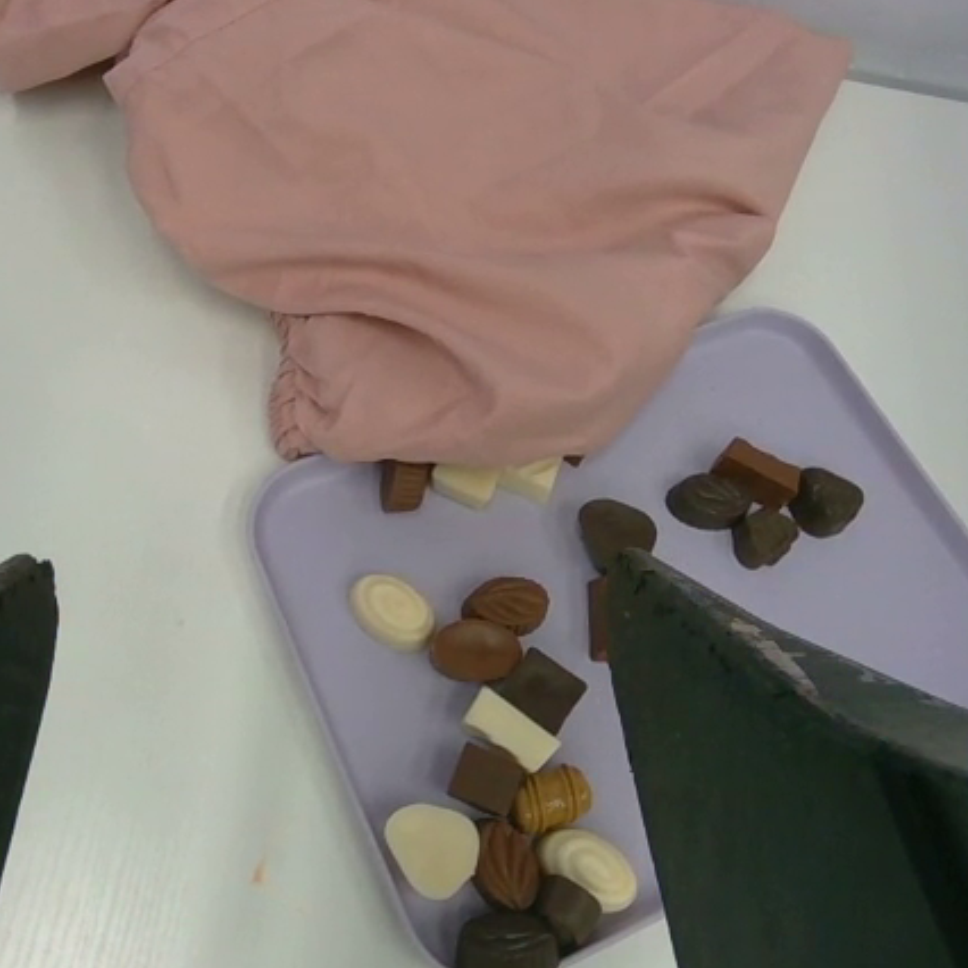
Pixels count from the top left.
Operator: Is the strip of image to the left of the lilac tray at [889, 591] wider than the strip to its right?
Options: yes | no
Robot: yes
Operator: With the camera turning leftward, would whatever is at the centre of the current view leave the shot earlier or later than the lilac tray at [889, 591]?
Options: later | earlier
Robot: later
